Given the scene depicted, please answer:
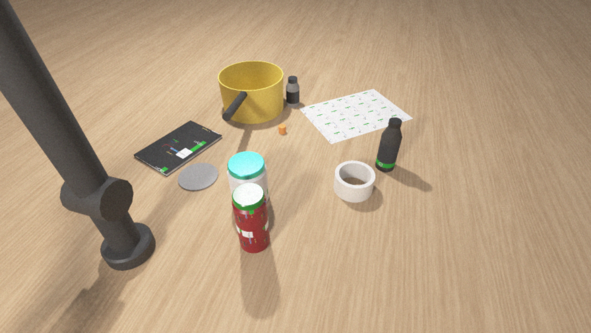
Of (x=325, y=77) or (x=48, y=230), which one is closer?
(x=48, y=230)

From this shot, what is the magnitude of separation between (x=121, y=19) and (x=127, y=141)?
3.752 feet

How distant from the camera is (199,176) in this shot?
818 millimetres

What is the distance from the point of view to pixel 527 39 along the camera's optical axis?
1493 mm

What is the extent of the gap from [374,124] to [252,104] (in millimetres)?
374

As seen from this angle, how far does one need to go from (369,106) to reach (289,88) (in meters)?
0.271

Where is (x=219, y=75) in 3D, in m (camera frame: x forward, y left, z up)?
(0.997, 0.234, 0.281)

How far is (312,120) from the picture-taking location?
3.305 feet

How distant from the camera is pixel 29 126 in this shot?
16.46 inches

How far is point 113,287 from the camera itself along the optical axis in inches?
23.71

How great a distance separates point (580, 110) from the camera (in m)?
1.045

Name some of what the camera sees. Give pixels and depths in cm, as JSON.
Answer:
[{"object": "book", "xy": [177, 147], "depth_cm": 89.5}, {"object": "jar", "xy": [251, 217], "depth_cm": 57.4}, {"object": "bottle", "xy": [389, 145], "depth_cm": 77.5}]

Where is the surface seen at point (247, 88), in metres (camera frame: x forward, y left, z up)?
(1.120, 0.166, 0.272)

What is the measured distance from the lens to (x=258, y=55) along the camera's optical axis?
1373 millimetres

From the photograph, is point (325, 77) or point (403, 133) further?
point (325, 77)

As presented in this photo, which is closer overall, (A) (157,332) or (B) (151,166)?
(A) (157,332)

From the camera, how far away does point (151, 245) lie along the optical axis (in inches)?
25.37

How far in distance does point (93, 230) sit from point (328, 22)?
145.4cm
